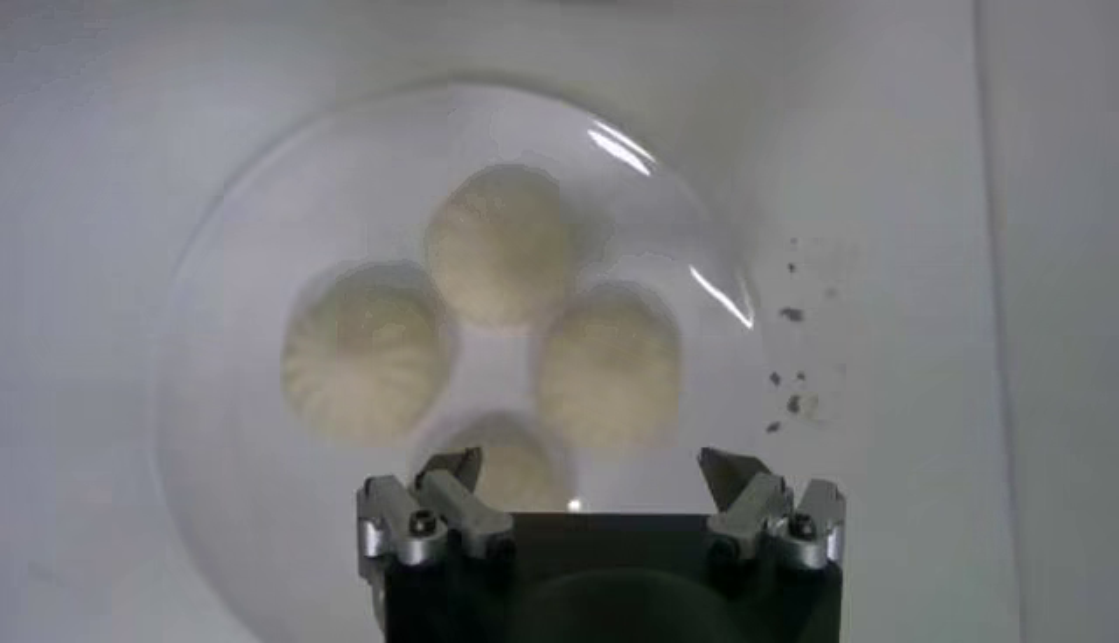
Prompt: What width must the gripper clear to close on the baozi, in metres? Return JSON.
Response: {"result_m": 0.077}

